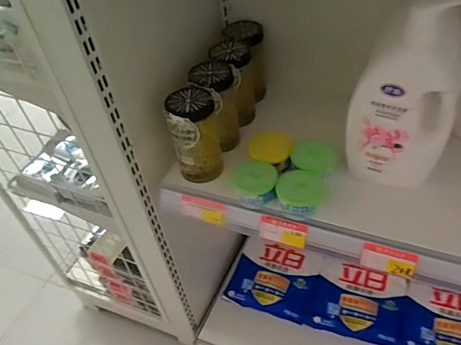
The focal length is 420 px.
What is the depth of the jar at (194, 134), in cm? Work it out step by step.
Edges: (191, 85), (196, 183)
Physical size ~ 14.8 cm
Size in pixels = sqrt((196 - 191)**2 + (183 - 85)**2) = 98 px
Depth = focal length * physical size / size in pixels = 420 * 14.8 / 98 = 63.4 cm
